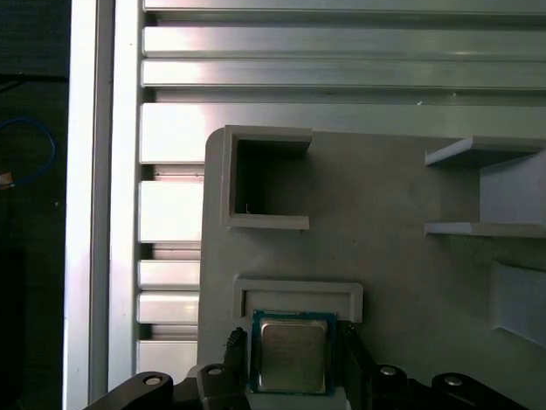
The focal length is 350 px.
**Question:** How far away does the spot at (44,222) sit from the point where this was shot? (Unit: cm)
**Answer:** 103.6 cm

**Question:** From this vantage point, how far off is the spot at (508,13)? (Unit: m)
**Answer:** 0.179 m

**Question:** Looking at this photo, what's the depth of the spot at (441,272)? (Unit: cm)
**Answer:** 16.7 cm

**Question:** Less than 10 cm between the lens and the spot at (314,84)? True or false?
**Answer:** false

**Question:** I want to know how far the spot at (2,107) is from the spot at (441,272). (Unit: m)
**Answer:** 1.320 m

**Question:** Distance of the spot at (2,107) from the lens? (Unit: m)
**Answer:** 1.058 m

